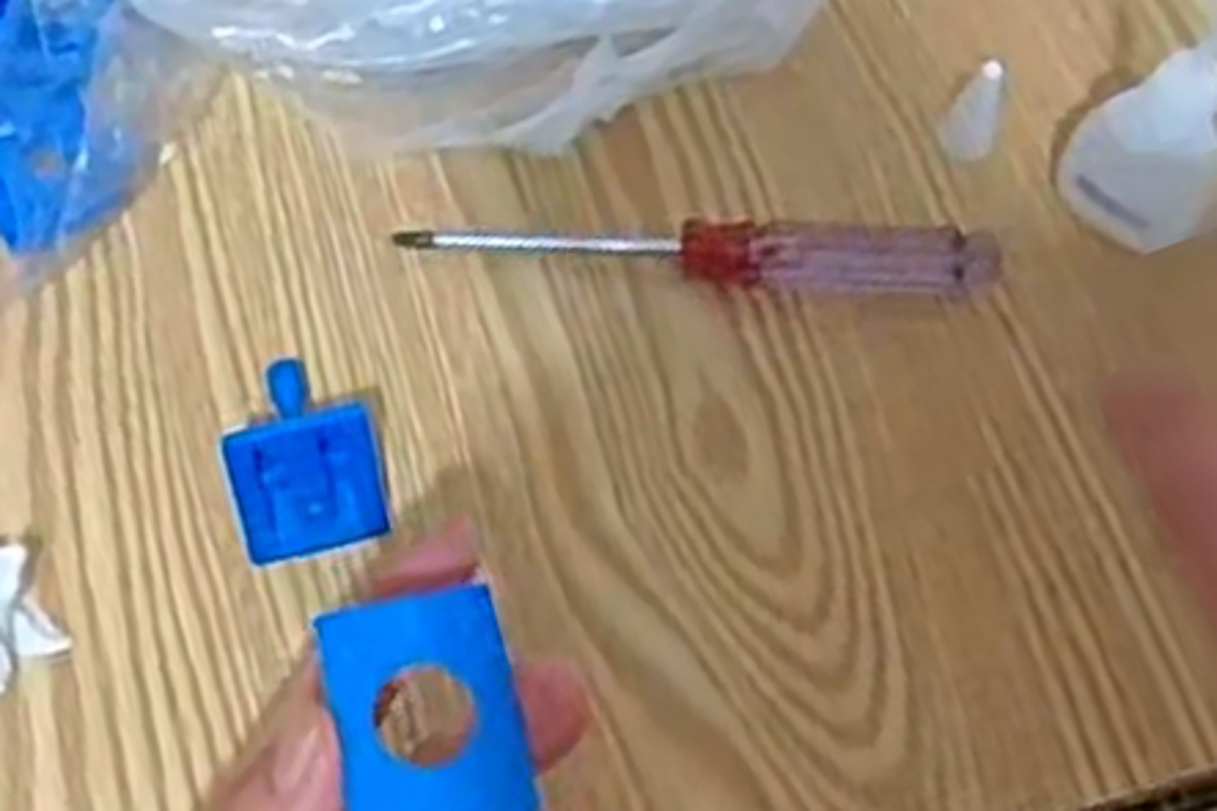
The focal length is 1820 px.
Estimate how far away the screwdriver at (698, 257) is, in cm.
47.0
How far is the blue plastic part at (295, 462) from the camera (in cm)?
43.7
